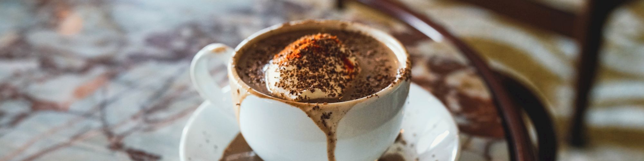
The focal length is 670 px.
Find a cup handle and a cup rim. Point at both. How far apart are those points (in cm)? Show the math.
Cup handle: pixel (203, 71), depth ≈ 37.0 cm
Cup rim: pixel (324, 22), depth ≈ 39.5 cm
Offset across the image ≈ 7.3 cm
Depth offset = 39.5 − 37.0 = 2.5 cm
Total distance = √(offset across the image² + depth offset²) = √(7.3² + 2.5²) = 7.7 cm
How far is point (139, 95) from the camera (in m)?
0.441
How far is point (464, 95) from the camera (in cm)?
43.4
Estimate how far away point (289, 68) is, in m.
0.341
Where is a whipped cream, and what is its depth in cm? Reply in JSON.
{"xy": [311, 69], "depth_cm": 34.4}
